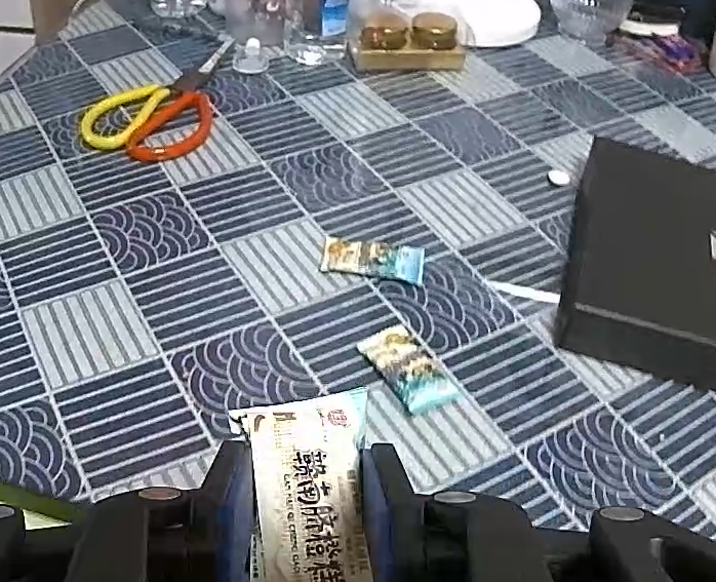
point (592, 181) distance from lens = 529mm
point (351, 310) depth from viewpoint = 476mm
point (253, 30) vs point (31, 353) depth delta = 258mm
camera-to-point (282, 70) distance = 680mm
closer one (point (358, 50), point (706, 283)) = point (706, 283)
